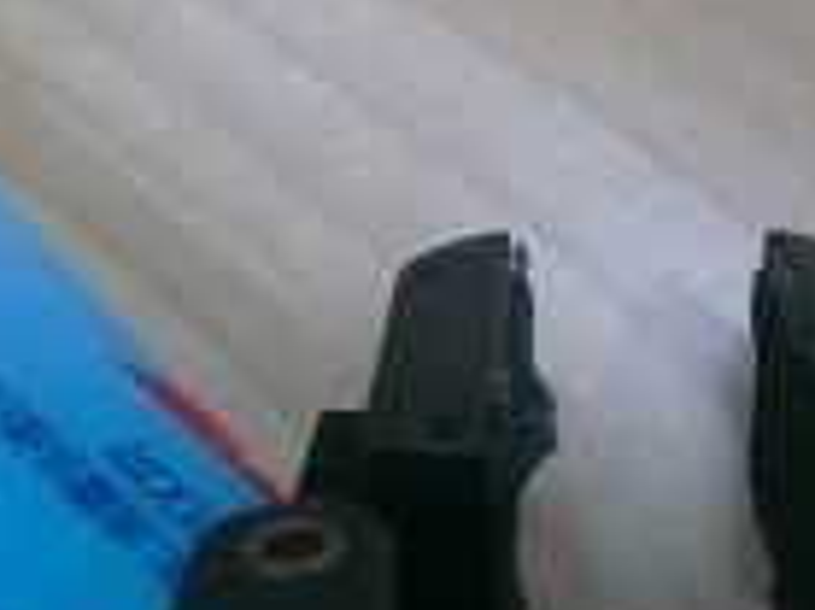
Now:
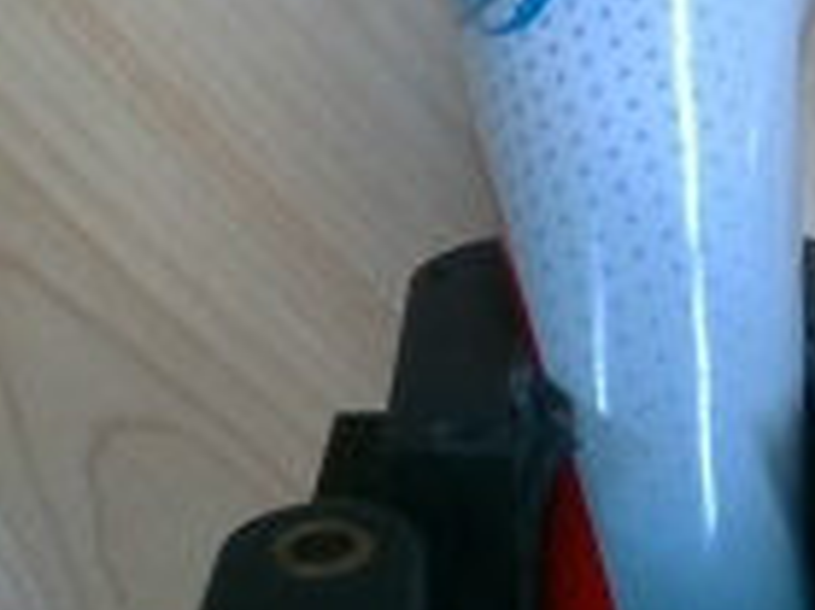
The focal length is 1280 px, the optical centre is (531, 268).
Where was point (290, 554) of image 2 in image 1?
on the gripper
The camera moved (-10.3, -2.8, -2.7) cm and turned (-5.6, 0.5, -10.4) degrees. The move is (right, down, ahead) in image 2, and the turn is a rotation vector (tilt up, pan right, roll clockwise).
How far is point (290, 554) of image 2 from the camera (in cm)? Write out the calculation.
In image 1: it moves with the camera, so can't triangulate
Depth ≈ 7.1 cm
